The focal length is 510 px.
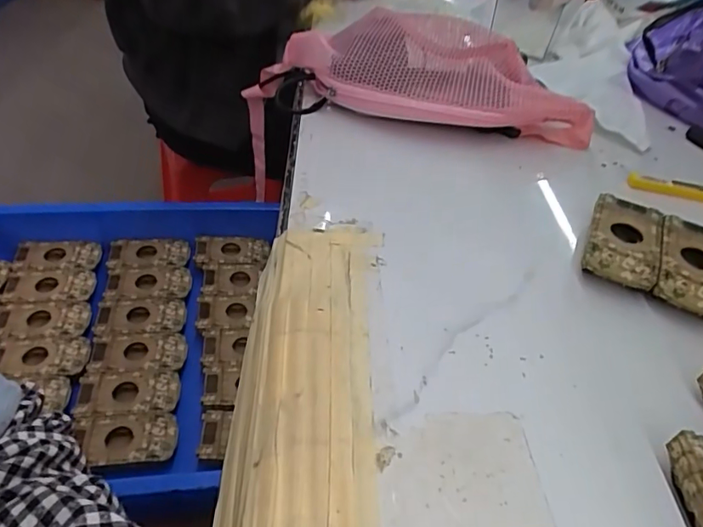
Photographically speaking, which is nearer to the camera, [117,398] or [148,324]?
[117,398]

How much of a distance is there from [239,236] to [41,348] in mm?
265

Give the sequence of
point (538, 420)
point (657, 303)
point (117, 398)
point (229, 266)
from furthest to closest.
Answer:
point (229, 266), point (117, 398), point (657, 303), point (538, 420)

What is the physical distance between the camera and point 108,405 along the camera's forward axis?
51.5 cm

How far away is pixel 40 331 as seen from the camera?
1.849 ft

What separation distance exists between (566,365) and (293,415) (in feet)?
0.575

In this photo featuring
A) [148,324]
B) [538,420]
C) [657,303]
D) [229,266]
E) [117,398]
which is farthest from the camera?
[229,266]

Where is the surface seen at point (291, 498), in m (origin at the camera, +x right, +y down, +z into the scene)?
(-0.029, 0.113, 0.246)

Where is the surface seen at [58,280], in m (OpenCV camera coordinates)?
(-0.357, 0.021, 0.619)

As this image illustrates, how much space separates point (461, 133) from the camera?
51.8cm

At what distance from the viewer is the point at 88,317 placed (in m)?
0.587

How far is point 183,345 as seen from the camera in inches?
22.64

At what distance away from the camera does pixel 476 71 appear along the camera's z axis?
0.523m

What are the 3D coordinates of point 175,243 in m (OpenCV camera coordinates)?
(-0.232, -0.026, 0.672)

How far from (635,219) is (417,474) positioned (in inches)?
10.93

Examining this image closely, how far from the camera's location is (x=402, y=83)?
54.8 cm

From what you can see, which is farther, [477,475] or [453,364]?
[453,364]

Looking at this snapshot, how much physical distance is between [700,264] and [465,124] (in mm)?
235

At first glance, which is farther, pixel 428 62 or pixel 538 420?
pixel 428 62

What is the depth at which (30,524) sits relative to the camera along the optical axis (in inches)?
7.96

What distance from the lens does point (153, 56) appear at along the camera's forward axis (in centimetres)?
73.7

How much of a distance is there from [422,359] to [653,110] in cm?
47.8

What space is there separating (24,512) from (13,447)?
7.7 centimetres
